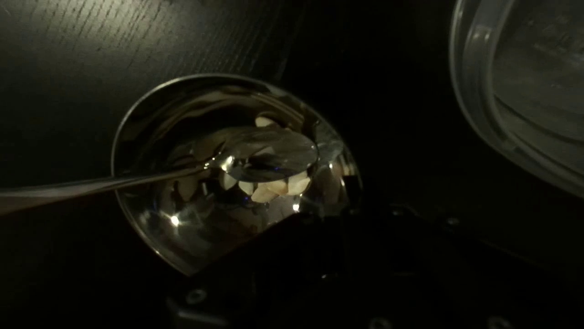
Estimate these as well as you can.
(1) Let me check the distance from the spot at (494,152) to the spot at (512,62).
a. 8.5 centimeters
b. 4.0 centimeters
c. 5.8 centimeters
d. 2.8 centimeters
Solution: c. 5.8 centimeters
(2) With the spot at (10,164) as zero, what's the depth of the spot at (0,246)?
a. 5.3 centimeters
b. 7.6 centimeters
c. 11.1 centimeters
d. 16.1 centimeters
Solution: a. 5.3 centimeters
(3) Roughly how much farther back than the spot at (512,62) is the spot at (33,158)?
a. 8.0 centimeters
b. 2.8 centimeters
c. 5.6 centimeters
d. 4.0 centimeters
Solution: a. 8.0 centimeters
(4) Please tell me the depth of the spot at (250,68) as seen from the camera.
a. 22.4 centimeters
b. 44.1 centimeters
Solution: a. 22.4 centimeters
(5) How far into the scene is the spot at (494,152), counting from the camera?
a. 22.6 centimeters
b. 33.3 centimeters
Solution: a. 22.6 centimeters
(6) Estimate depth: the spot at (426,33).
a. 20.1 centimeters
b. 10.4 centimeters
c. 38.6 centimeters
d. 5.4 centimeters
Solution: a. 20.1 centimeters
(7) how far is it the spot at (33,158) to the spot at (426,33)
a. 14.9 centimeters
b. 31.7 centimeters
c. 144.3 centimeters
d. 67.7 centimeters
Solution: b. 31.7 centimeters
